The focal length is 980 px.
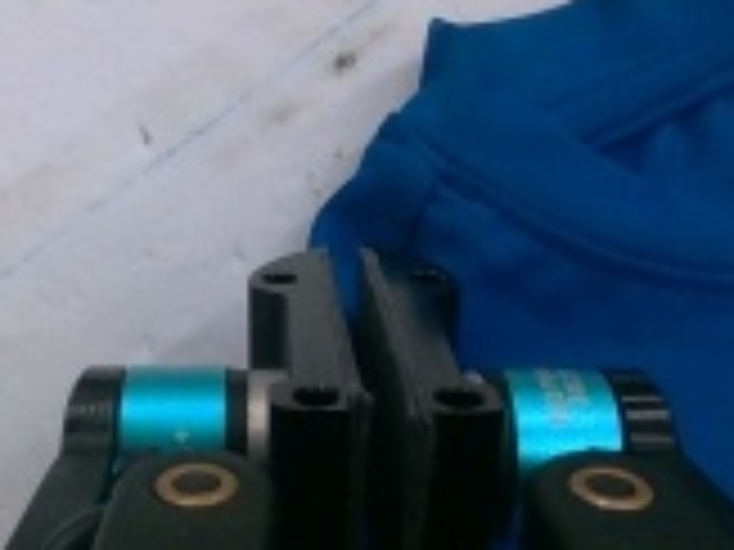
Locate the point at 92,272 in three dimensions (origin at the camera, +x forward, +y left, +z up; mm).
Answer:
(119, 34, 0)

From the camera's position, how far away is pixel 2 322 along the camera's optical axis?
114 millimetres

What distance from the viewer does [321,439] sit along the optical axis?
79 mm

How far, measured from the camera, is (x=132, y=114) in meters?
0.130

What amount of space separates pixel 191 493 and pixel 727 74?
103 mm

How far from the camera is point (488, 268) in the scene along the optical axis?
10.4cm

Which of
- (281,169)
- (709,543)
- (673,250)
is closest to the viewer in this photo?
(709,543)

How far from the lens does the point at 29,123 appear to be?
0.128 meters

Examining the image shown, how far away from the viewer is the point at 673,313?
4.18 inches

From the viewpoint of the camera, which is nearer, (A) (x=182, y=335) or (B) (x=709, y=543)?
(B) (x=709, y=543)

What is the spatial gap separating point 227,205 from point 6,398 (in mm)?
37

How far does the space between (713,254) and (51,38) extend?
0.090m

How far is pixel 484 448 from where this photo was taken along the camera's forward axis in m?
0.079

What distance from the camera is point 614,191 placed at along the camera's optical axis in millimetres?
110

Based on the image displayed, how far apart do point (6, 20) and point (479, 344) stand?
8.3 centimetres

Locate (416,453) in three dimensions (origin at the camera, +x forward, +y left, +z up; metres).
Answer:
(0.078, -0.004, -0.014)

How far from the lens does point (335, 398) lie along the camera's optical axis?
8.1 cm

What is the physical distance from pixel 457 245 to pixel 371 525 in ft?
0.103

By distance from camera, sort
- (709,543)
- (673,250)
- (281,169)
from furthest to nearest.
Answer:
(281,169), (673,250), (709,543)

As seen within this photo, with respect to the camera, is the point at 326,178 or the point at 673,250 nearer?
the point at 673,250

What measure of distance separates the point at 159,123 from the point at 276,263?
3.5cm

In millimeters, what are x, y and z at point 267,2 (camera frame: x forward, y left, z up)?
(142, 15, 39)
